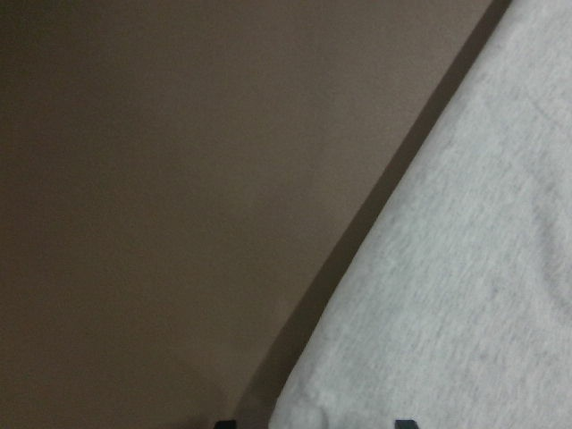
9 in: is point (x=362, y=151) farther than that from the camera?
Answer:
nope
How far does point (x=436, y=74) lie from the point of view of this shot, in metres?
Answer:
0.178 m
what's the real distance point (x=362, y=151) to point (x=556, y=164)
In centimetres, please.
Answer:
10.4 cm
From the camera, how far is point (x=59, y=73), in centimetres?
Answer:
13.4 cm
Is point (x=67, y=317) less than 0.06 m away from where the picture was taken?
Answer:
nope
